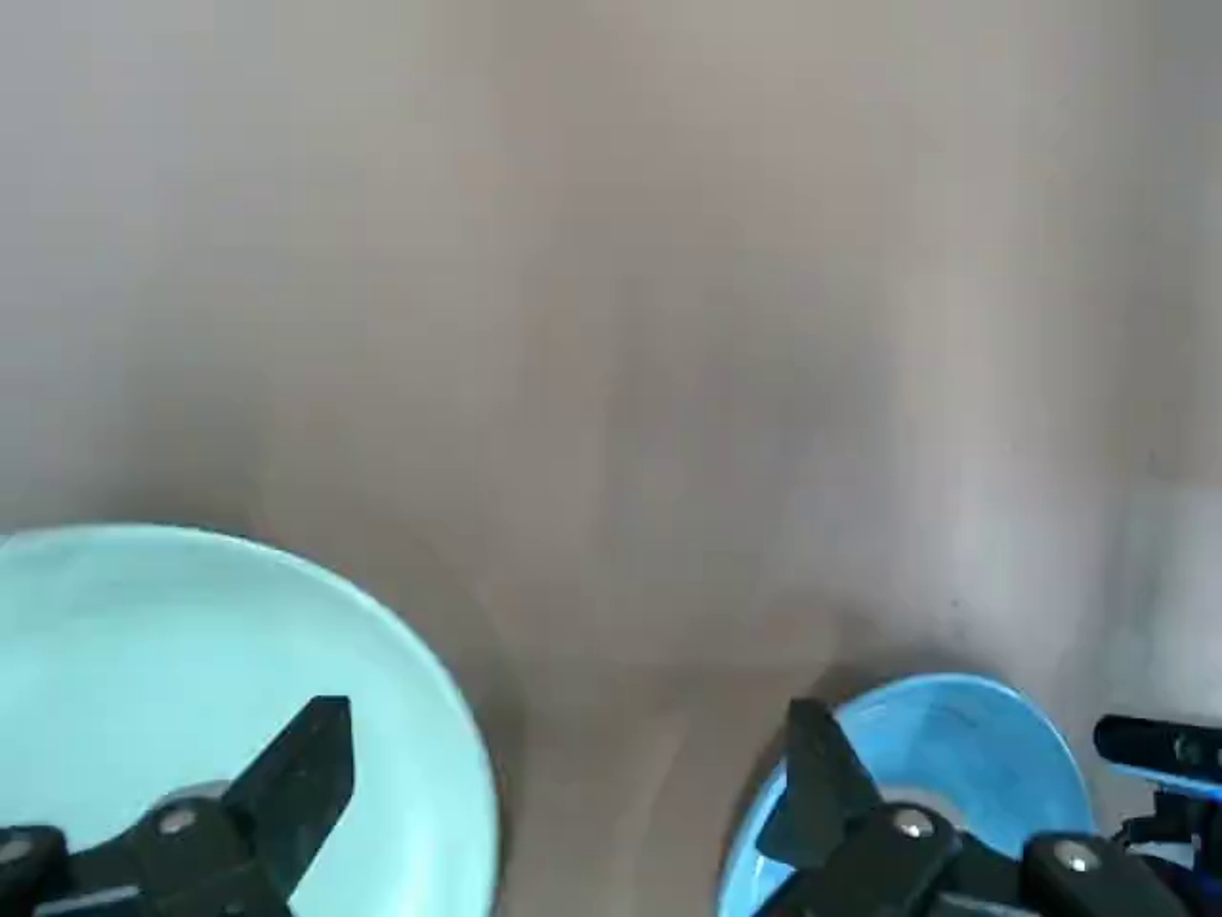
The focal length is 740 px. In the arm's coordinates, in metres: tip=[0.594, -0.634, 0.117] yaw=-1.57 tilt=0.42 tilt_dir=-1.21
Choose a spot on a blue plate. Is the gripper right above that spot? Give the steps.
Blue plate: at (957, 736)
Going straight down, the gripper lands at: (475, 620)
Gap right in the image ~ 0.205 m
Gap up in the image ~ -0.064 m
Image right, in the arm's axes = (cos(yaw), sin(yaw)) = (cos(-1.57), sin(-1.57)) = (0.001, -1.000)
Image up, in the arm's axes = (-sin(yaw), cos(yaw)) = (1.000, 0.001)
Move = gap right * image right + gap up * image up = 0.205 * (0.001, -1.000) + (-0.064) * (1.000, 0.001) = (-0.064, -0.205) m
Goal = tip + move = (0.594, -0.634) + (-0.064, -0.205) = (0.530, -0.839) m
Distance to move = sqrt((-0.064)**2 + (-0.205)**2) = 0.215 m
Lined up (within 0.02 m)? 0.215 >= 0.02, so no
